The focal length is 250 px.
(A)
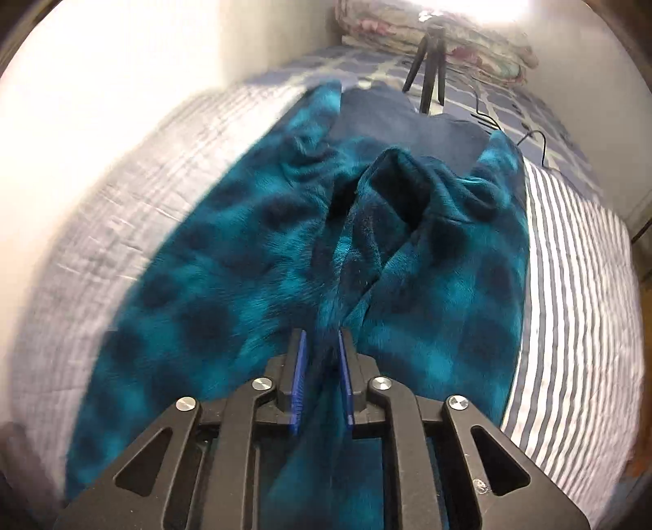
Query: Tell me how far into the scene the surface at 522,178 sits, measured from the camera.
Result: Roughly 19.6 cm
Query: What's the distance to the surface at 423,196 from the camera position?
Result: Roughly 16.4 cm
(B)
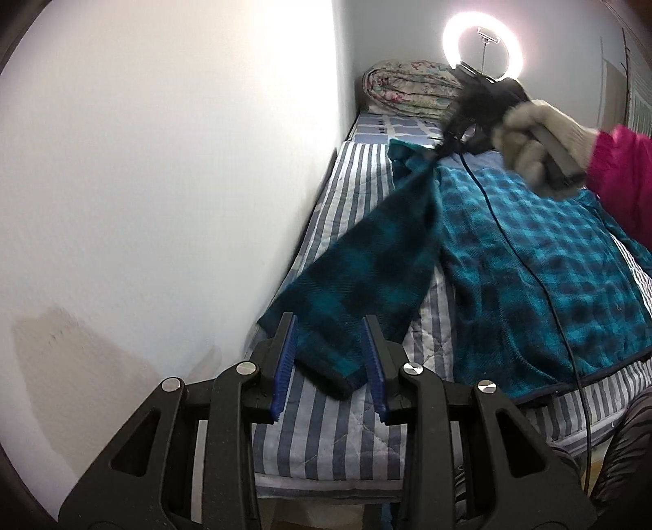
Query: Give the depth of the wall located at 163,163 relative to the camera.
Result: Roughly 11.9 cm
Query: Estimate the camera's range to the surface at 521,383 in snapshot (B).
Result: Roughly 16.6 cm
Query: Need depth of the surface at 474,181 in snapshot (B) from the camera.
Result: Roughly 47.8 cm
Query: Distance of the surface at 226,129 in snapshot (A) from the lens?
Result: Roughly 30.2 cm
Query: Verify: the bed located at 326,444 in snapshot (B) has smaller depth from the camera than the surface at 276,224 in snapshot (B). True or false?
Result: True
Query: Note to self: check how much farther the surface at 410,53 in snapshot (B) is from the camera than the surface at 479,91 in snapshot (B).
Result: Roughly 93.8 cm
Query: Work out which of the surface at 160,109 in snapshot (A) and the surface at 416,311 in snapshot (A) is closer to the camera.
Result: The surface at 416,311 in snapshot (A)
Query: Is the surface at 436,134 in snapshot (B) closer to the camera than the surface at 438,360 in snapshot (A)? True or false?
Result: False
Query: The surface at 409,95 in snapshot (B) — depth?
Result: Roughly 101.0 cm
